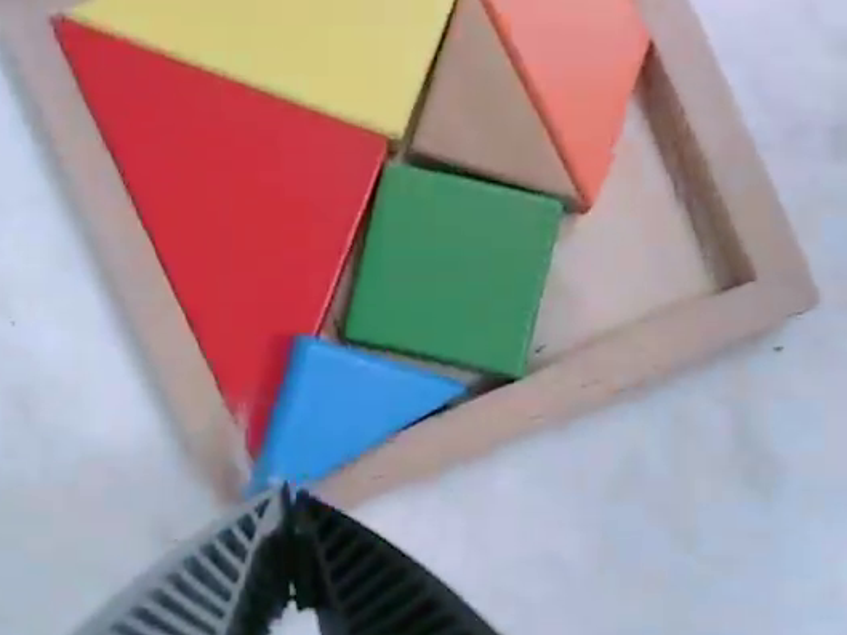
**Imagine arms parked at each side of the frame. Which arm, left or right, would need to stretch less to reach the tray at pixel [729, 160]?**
right

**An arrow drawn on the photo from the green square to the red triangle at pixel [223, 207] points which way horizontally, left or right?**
left

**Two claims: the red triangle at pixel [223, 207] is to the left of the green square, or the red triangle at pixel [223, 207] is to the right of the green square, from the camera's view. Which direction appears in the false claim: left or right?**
right

